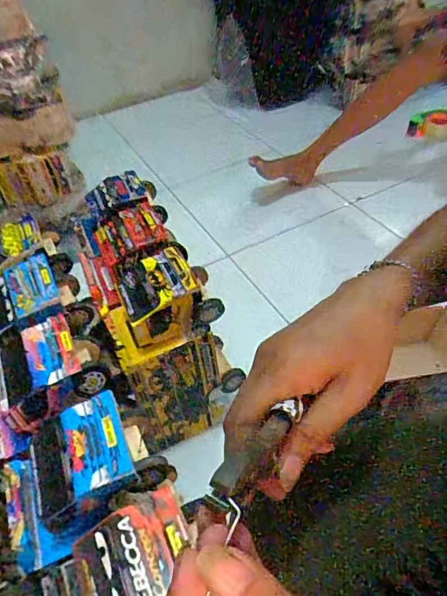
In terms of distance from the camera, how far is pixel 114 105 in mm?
1660

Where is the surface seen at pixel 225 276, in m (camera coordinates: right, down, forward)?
(0.005, -0.054, 1.133)

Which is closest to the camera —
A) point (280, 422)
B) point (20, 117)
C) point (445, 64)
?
point (280, 422)

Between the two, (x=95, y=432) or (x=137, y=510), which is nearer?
(x=137, y=510)

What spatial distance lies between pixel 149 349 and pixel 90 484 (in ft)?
0.72

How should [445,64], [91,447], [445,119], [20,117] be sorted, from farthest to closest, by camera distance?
[445,119]
[445,64]
[20,117]
[91,447]

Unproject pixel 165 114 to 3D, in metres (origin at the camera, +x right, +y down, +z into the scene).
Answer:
(-0.206, -0.659, 1.598)

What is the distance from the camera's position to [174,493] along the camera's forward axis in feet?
2.33

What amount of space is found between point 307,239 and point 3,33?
31.23 inches

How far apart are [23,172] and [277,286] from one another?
64.8 centimetres

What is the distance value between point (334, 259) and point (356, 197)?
0.20 m

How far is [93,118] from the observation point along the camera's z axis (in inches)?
65.36

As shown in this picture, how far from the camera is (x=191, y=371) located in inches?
27.10

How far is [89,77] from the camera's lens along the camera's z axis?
56.88 inches

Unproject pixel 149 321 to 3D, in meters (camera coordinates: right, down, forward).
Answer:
(-0.098, 0.031, 0.590)

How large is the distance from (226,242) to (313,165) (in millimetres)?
341

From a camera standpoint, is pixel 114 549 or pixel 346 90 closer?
pixel 114 549

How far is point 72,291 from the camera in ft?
2.25

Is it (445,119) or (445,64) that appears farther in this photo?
(445,119)

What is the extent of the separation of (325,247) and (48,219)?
2.271ft

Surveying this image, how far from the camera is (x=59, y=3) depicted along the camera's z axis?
1.02 m

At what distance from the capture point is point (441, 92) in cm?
126.3

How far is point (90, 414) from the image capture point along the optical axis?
0.48 metres
